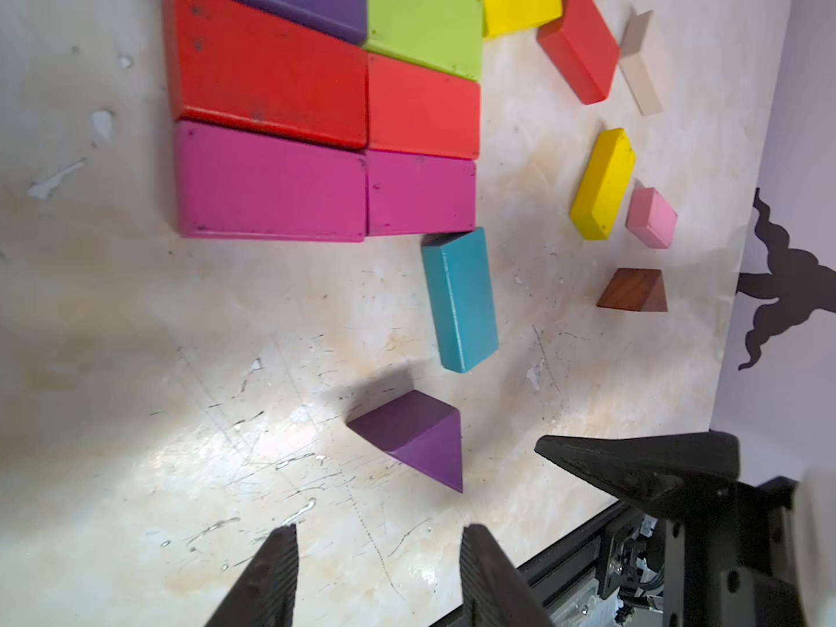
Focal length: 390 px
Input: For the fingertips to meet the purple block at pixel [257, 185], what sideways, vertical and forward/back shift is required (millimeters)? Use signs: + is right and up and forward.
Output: -35, 72, 61
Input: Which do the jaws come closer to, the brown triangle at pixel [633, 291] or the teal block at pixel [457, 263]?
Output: teal block
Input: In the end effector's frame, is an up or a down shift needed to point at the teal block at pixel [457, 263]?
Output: up
